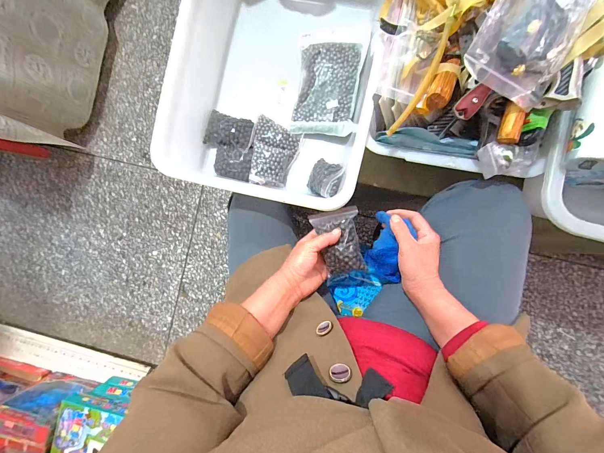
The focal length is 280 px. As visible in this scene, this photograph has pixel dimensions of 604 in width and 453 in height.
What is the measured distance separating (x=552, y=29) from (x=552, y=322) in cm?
100.1

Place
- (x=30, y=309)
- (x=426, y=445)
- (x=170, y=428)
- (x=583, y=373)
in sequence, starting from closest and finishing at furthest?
(x=426, y=445)
(x=170, y=428)
(x=583, y=373)
(x=30, y=309)

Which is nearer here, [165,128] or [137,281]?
[165,128]

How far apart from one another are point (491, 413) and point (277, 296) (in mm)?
284

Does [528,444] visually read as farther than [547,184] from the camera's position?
No

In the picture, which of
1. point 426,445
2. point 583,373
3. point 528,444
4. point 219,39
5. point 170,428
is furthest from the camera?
point 583,373

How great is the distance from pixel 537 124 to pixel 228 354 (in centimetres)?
49.1

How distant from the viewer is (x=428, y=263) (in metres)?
0.39

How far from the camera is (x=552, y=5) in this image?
0.31 metres

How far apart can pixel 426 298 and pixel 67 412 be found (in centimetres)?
94.4

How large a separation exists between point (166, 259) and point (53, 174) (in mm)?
599

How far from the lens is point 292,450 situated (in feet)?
0.59

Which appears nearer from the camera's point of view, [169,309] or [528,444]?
[528,444]

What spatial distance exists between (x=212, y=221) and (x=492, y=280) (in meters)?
0.91

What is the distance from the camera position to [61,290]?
3.622ft

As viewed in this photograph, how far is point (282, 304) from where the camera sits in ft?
1.36

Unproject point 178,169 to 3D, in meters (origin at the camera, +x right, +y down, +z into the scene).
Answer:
(-0.222, -0.102, 0.506)

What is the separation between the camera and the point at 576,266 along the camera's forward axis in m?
0.94

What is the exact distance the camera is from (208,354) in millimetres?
344

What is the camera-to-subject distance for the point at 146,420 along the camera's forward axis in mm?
254

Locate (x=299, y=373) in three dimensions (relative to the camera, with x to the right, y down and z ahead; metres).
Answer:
(-0.002, 0.155, 0.296)

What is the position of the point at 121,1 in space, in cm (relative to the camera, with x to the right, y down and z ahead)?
(-74.9, -93.5, 116.8)

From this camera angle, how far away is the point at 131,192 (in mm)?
1097
